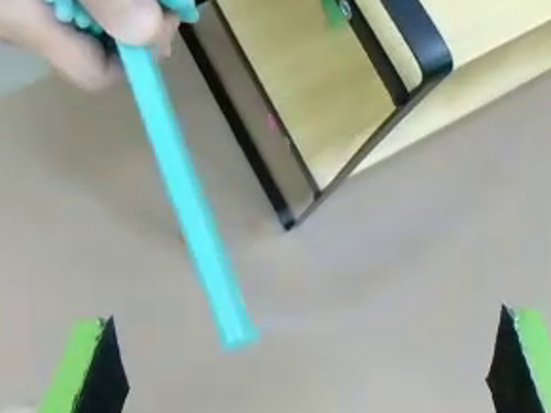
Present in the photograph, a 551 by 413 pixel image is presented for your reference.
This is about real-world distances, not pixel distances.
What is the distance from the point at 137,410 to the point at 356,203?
0.786ft

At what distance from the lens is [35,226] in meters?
0.527

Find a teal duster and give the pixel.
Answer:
[177, 173]

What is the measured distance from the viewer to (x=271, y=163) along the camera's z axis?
0.555 m

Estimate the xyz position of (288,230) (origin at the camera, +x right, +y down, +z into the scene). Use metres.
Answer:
(0.010, 0.019, 0.541)

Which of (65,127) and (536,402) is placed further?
(65,127)

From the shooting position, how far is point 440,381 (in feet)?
1.763

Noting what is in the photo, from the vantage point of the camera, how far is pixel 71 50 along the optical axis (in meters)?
0.234

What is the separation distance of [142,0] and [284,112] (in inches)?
7.21

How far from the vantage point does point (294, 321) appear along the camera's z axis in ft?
1.756

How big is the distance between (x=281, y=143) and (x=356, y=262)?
114 mm

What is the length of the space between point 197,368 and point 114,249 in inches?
4.45

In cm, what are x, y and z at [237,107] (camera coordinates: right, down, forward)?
(-3.1, -8.1, 55.8)

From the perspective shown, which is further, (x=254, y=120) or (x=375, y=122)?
(x=254, y=120)

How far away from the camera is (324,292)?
54.1 centimetres

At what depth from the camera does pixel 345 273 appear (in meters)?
0.545

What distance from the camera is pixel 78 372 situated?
122mm

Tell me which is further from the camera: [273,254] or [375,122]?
[273,254]
